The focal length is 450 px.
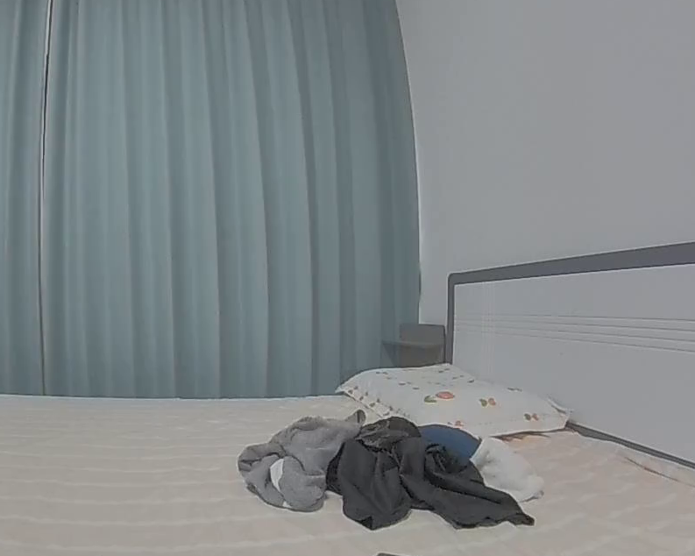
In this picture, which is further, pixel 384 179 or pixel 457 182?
pixel 384 179

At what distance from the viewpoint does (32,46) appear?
1.68 meters

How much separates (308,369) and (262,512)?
4.444 ft

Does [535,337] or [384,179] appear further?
[384,179]

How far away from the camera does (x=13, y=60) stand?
1648 mm

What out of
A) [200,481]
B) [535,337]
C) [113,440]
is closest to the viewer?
[200,481]

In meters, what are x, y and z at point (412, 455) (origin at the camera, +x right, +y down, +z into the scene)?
(0.127, 0.303, 0.798)

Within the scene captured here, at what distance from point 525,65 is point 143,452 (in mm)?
1562

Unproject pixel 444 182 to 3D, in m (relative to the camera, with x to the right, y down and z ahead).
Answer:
(0.409, -0.388, 1.981)

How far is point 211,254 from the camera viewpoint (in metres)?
1.88

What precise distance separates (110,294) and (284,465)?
1371 mm

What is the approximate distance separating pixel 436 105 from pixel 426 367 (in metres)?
1.09

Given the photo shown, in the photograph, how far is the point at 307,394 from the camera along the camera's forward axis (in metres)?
1.99

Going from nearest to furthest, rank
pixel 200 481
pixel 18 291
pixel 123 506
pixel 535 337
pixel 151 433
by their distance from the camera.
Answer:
pixel 123 506 → pixel 200 481 → pixel 151 433 → pixel 535 337 → pixel 18 291

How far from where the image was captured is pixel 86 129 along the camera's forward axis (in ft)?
5.72

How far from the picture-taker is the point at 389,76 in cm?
222.1

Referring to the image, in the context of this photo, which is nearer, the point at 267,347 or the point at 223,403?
the point at 223,403

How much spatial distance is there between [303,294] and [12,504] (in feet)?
5.12

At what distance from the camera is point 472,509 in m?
0.68

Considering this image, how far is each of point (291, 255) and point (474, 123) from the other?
0.90 m

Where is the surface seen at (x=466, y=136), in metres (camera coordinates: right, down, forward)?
(0.469, -0.531, 1.812)

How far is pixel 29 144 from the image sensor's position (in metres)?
1.65

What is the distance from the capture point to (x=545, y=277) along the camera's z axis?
137.8cm
